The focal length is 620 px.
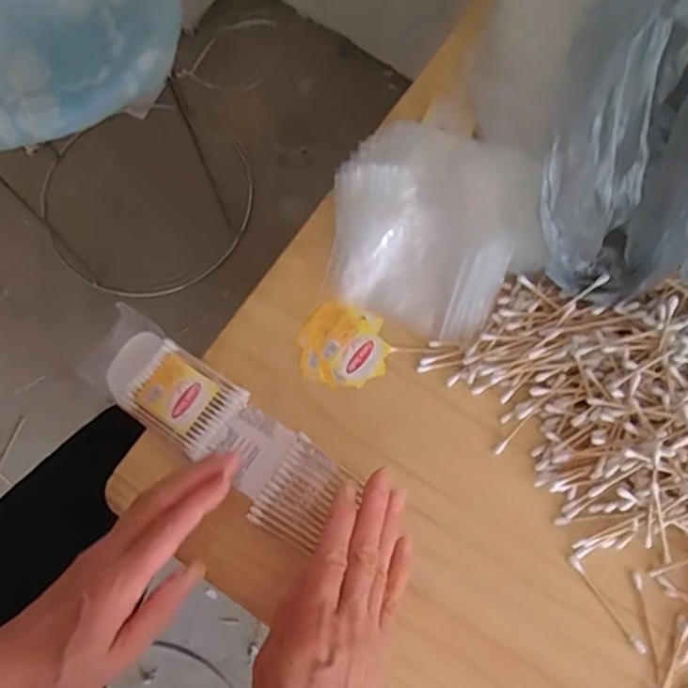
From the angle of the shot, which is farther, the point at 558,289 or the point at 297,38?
the point at 297,38

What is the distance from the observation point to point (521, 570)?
40.9 cm

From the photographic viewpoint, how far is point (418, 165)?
0.458m

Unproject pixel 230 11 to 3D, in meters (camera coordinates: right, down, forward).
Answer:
(-0.189, -0.555, 1.043)

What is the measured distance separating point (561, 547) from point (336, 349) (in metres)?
0.202

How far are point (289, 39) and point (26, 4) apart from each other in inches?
20.30

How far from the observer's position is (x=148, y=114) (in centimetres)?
101.6

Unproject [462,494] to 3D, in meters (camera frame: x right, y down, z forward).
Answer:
(0.080, 0.102, 0.423)

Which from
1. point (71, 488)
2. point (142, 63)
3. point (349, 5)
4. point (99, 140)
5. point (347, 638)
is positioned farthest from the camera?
point (349, 5)

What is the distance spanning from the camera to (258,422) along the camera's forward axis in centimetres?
43.9

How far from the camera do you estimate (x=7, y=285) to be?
36.99 inches

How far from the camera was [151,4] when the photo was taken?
59.7 centimetres

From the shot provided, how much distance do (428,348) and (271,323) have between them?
4.56 inches

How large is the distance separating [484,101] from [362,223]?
0.127 m

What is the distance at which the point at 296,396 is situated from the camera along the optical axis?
1.464 ft

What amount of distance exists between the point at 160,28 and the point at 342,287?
34.7cm

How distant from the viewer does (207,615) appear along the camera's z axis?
86.0 centimetres

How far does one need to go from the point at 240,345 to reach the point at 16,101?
1.148 ft

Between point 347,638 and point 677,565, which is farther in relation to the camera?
point 677,565

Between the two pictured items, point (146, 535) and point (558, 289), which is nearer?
point (146, 535)

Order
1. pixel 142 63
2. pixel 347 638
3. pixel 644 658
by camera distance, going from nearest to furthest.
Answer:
1. pixel 347 638
2. pixel 644 658
3. pixel 142 63

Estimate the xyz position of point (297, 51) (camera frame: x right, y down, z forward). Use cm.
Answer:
(-7.7, -48.5, 103.5)

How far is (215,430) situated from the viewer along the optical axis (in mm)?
426
